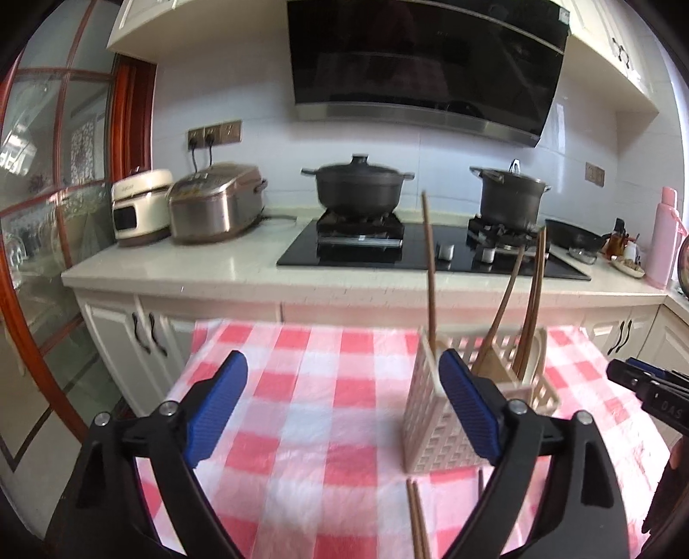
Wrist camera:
[request] please estimate depth for the red-and-white checked tablecloth @ (310, 387)
In mm, please. Reply in plain English.
[reply] From where the picture was taken, the red-and-white checked tablecloth @ (310, 387) is about 354 millimeters away.
[request] depth from camera for the cream perforated utensil holder @ (435, 424)
In mm, please. Reply in plain English.
[reply] The estimated depth of the cream perforated utensil holder @ (435, 424) from the camera is 178 millimeters.
[request] If you stretched a string from the cream perforated utensil holder @ (435, 424) straight to the rice cooker @ (215, 202), how long would it be? In mm, please. Reply in plain English.
[reply] From the cream perforated utensil holder @ (435, 424) to the rice cooker @ (215, 202) it is 681 millimeters.
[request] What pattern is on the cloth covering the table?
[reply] Red and white checks
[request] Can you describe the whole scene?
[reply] This is a kitchen with a pale counter along a tiled wall, where two cookers stand on the left and dark pots sit on a black hob under a range hood. In front is a table with a checked cloth and a perforated holder containing long wooden sticks, with more sticks lying on the cloth. An open black gripper with blue pads is in the foreground, and part of another black device shows at the right edge.
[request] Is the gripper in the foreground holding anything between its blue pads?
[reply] No, its jaws are open and nothing is held between the blue pads.
[request] In the actual world, pixel (519, 388) is how far from the red-and-white checked tablecloth @ (310, 387)? In mm, please. Reply in plain English.
[reply] The distance of pixel (519, 388) from the red-and-white checked tablecloth @ (310, 387) is about 275 millimeters.
